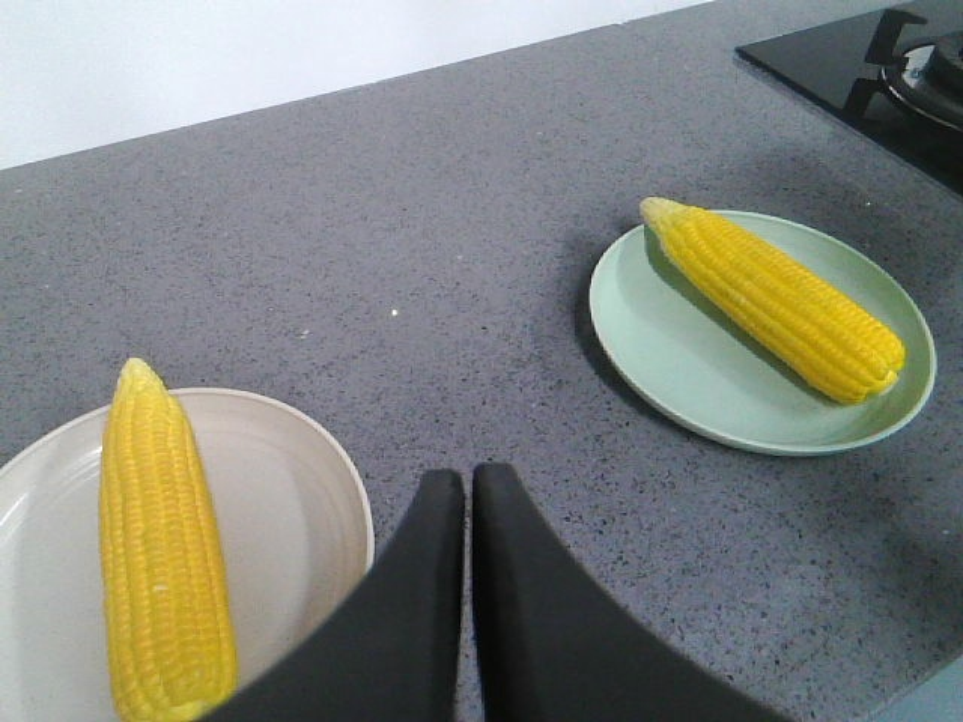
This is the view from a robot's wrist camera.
the pale plate seen at x=286, y=488 / the corn cob seen at x=847, y=354 distance: 12.1 in
the corn cob seen at x=847, y=354 span: 7.3 in
the corn cob seen at x=847, y=354 real width: 1.9 in
viewer distance to the gas burner seen at x=924, y=81: 26.0 in
depth of the corn cob seen at x=847, y=354: 15.9 in
Euclidean distance the green plate seen at x=677, y=349 to the gas burner seen at x=924, y=81: 16.9 in
